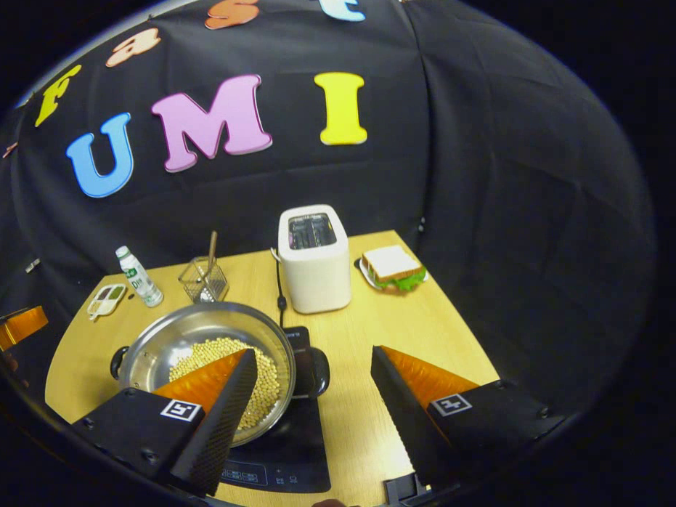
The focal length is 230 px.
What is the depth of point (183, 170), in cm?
60.3
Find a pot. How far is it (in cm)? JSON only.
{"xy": [201, 322], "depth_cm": 35.1}
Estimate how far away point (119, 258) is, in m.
0.423
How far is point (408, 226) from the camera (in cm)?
86.2
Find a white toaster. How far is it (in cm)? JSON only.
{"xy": [314, 269], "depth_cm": 38.0}
